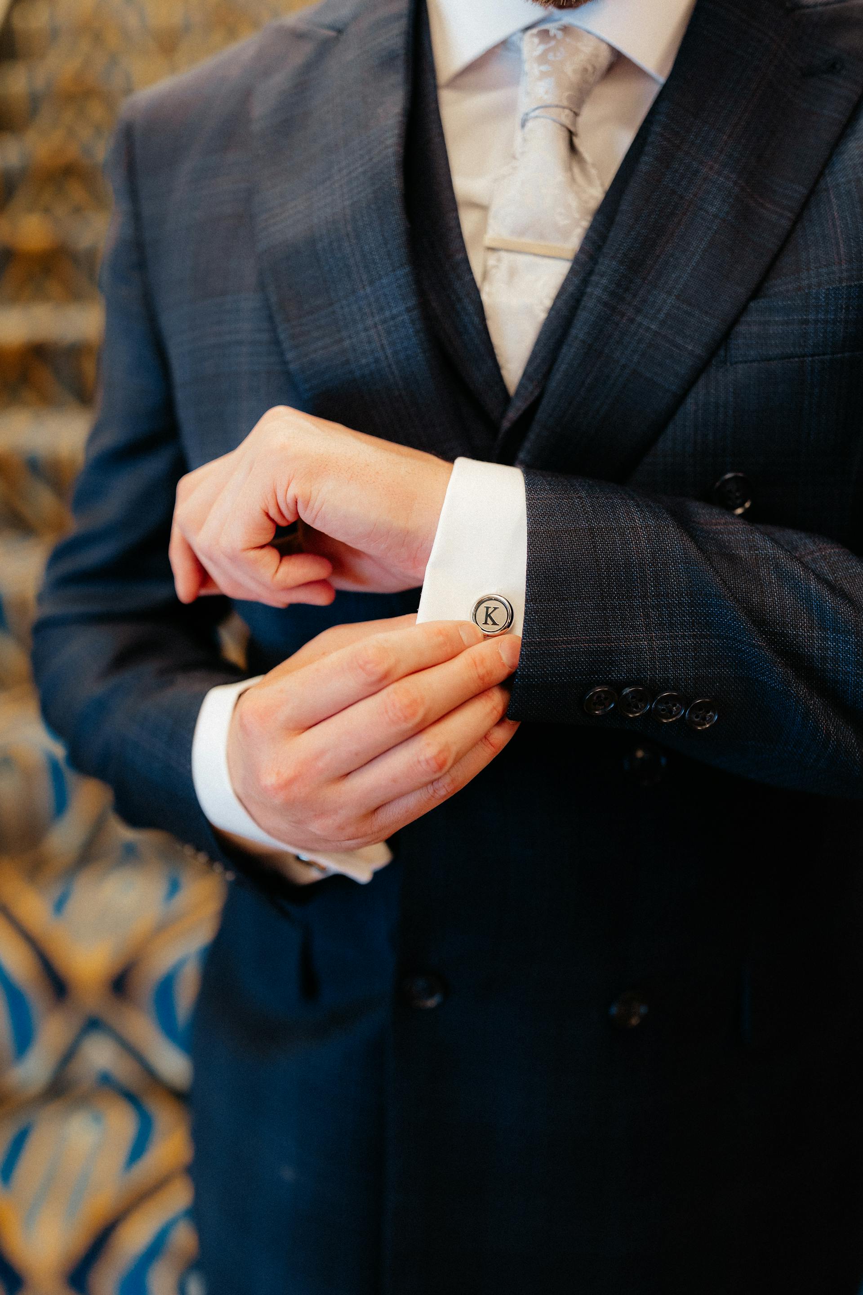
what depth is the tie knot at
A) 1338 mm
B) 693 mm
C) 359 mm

B)

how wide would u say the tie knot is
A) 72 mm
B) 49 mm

B)

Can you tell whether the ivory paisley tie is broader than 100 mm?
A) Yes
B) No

B)

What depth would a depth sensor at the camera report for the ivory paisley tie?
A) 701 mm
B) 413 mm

A)

